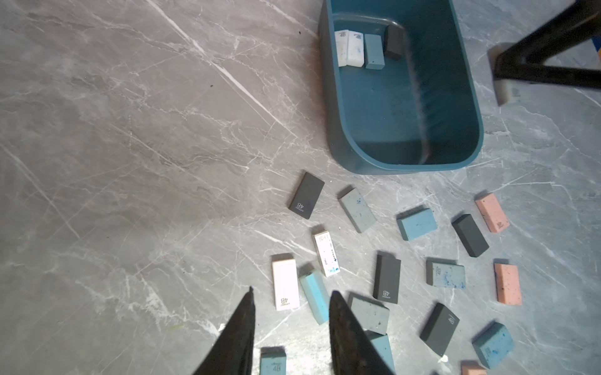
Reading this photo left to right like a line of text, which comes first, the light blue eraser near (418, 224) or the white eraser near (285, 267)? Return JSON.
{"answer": "the white eraser"}
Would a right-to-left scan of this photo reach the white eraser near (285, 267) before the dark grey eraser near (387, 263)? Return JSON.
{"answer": "no"}
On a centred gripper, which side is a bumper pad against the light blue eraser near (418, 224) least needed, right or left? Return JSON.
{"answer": "left"}
